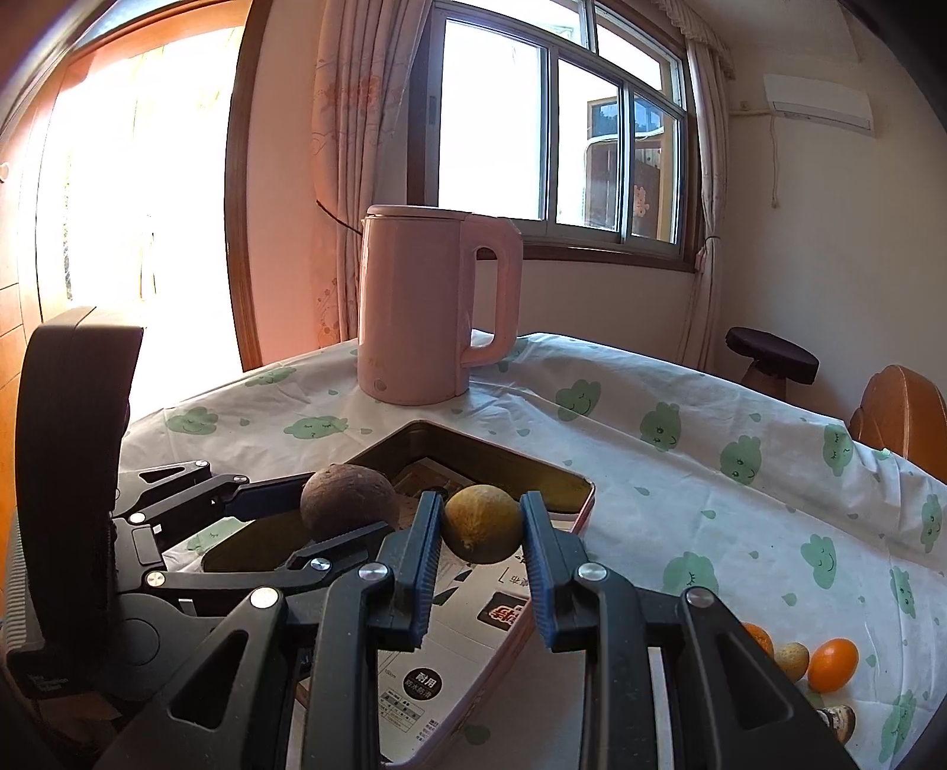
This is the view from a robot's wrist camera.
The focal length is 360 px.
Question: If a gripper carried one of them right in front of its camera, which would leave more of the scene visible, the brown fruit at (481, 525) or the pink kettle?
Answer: the brown fruit

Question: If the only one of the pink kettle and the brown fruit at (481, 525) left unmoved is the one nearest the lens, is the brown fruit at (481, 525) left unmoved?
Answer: yes

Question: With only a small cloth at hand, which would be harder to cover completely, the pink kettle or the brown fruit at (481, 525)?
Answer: the pink kettle

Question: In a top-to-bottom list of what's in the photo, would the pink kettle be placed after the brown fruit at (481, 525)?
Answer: no

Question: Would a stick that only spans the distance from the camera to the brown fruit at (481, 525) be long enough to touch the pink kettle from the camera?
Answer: no

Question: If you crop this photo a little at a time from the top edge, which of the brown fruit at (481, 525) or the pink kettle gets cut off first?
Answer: the pink kettle

